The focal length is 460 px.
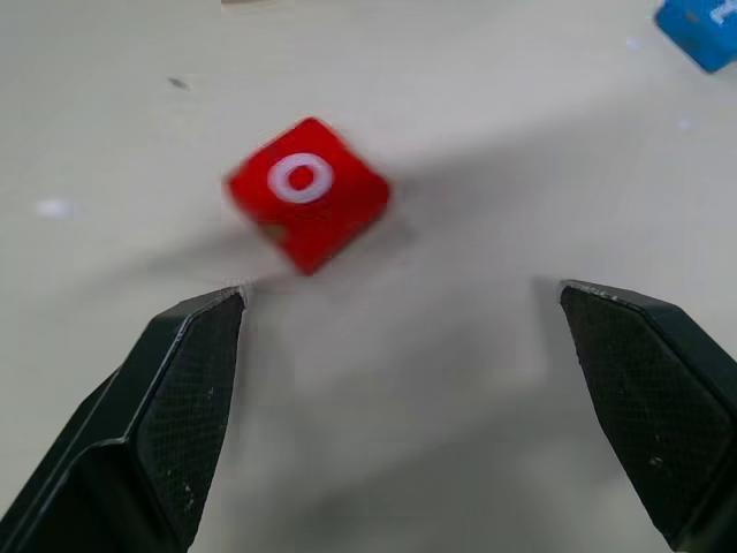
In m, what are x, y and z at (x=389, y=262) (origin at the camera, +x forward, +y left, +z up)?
(0.116, -0.007, 0.004)

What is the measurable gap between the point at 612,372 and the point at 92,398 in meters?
0.085

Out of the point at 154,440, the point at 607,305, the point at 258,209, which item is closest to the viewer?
the point at 154,440

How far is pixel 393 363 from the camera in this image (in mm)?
109

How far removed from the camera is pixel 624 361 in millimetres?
77

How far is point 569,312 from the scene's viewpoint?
3.82 inches

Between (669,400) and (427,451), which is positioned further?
(427,451)

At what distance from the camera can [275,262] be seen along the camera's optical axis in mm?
114

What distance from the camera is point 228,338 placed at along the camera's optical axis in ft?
0.297

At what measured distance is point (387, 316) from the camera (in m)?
0.112

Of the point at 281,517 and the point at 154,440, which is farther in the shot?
the point at 281,517

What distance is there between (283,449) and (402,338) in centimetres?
3.7

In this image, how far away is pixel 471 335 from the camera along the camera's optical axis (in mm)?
112

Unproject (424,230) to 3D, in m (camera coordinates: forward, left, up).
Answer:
(0.120, -0.016, 0.012)

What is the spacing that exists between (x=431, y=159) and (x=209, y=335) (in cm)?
7.9

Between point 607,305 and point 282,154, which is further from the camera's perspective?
point 282,154

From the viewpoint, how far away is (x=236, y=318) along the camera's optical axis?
9.9 centimetres

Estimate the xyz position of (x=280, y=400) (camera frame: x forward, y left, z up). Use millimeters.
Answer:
(103, 19, -28)

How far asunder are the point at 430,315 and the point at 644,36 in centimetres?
13.7

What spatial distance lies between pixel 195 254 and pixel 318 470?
0.059 metres

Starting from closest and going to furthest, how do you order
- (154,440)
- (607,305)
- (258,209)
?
(154,440) < (607,305) < (258,209)

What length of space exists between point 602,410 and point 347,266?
64mm

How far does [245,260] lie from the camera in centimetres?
11.3
